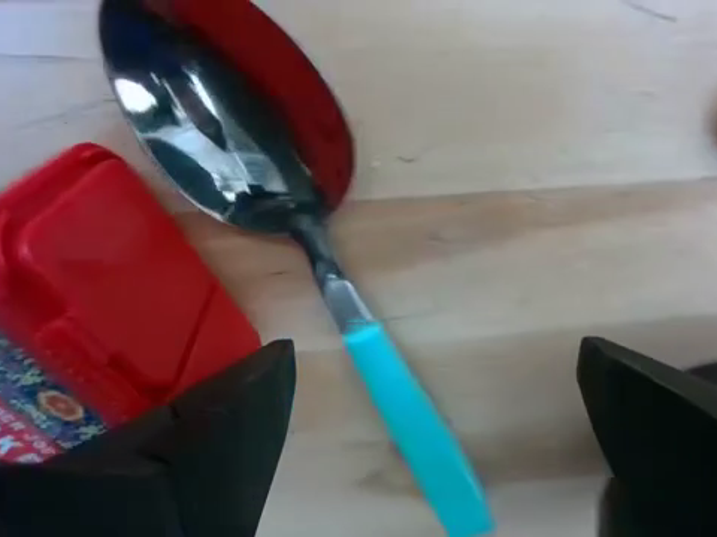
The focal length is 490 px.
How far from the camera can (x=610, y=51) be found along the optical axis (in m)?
0.099

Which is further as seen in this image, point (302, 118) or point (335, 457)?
point (335, 457)

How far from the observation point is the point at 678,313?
0.464 ft

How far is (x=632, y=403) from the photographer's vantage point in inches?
3.25

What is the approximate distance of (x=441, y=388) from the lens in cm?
15.5

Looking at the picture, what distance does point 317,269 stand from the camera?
11.9 centimetres

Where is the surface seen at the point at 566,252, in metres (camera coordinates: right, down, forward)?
(0.057, -0.004, 0.127)

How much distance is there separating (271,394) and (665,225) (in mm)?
109

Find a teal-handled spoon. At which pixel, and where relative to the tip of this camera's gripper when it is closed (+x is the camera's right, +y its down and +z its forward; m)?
(362,351), offset (-0.017, 0.002, 0.023)

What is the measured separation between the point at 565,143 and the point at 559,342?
0.065 metres

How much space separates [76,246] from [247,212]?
31 mm

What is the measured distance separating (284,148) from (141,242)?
0.035 metres

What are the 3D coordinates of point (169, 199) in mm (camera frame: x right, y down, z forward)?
(-43, -16, 114)

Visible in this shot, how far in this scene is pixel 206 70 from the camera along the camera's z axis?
89 millimetres

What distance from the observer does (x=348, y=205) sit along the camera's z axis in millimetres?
117

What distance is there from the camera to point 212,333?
113mm

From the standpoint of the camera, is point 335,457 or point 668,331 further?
point 335,457

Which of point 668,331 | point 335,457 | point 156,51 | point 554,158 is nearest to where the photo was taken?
point 156,51
